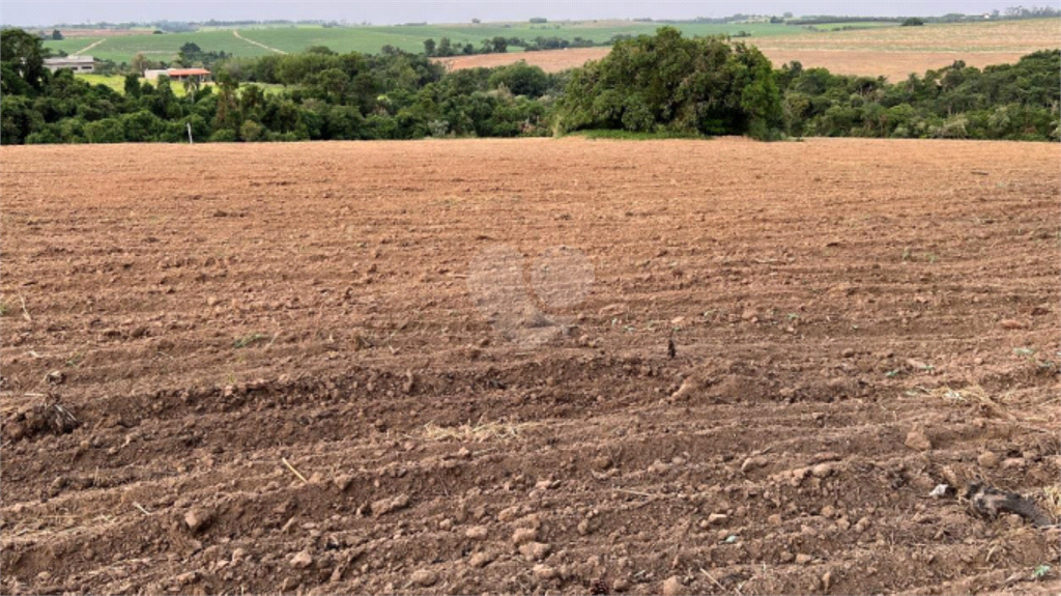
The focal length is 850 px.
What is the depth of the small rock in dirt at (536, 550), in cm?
319.1
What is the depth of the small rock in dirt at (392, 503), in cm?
349.0
